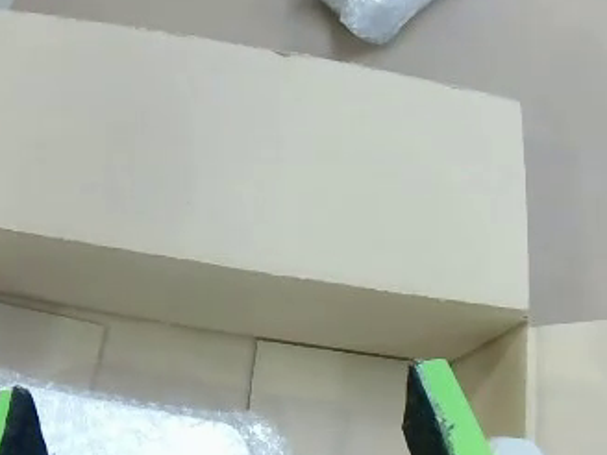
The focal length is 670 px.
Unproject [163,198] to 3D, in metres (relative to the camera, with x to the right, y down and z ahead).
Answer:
(-0.065, -0.013, 0.307)

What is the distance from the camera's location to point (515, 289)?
1.095 feet

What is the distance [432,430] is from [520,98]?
18.16 inches

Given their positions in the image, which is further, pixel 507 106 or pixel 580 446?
pixel 507 106

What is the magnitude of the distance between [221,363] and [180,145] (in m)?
0.141

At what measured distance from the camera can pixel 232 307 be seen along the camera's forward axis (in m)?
0.353

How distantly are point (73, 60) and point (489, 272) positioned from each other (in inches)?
9.35

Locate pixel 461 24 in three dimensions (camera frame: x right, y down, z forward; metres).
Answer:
(0.140, -0.171, 0.548)

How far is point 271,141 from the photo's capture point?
32.8cm

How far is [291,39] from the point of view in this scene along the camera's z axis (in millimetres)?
499

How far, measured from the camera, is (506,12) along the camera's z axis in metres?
0.568

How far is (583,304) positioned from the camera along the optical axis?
46.9cm

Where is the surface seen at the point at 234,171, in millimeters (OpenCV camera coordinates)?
(-33, -27, 319)

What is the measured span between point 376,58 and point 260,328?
0.243 m

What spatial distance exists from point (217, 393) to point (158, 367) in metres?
0.038

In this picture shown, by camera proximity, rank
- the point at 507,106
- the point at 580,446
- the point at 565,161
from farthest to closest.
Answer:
the point at 565,161
the point at 507,106
the point at 580,446

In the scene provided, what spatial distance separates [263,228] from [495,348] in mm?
154

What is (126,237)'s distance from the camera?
11.73 inches

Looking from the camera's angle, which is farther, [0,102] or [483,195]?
[483,195]

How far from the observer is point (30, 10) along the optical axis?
0.459 metres

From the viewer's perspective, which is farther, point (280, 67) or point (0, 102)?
point (280, 67)

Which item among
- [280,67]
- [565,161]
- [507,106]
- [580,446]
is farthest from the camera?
[565,161]

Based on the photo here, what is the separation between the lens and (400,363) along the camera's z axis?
411 millimetres
